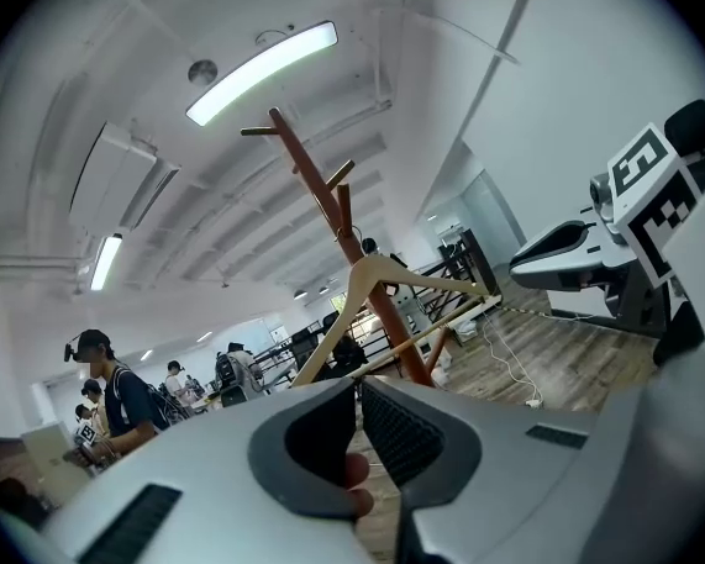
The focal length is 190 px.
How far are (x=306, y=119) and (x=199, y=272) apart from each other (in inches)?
146.54

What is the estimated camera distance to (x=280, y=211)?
3460mm

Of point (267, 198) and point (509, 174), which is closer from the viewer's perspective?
point (509, 174)

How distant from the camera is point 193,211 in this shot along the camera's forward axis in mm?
2102

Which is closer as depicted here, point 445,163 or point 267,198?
point 445,163

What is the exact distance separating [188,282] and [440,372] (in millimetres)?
4911

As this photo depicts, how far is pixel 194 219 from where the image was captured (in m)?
2.211

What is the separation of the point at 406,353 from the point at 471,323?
243.5 cm

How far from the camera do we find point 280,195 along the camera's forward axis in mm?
3195

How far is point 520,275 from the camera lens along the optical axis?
138mm

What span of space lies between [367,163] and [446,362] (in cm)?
377.2

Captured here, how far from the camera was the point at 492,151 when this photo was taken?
1.309 m

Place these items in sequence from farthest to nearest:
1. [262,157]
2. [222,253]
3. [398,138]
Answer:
[222,253], [398,138], [262,157]

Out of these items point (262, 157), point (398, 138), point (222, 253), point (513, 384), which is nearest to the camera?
point (513, 384)

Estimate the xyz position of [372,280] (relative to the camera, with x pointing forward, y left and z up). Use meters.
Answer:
(0.270, -0.029, 0.002)

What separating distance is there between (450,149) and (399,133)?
1.204m

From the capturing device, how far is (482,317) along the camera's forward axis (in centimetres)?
245.4

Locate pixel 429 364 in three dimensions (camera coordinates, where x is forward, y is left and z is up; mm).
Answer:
(295, -134, -144)

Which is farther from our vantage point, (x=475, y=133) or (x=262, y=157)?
(x=262, y=157)

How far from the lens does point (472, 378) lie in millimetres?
1455

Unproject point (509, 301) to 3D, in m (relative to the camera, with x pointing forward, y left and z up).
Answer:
(2.354, -2.401, -0.281)

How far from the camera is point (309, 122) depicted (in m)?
1.911

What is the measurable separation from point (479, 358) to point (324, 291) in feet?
13.539
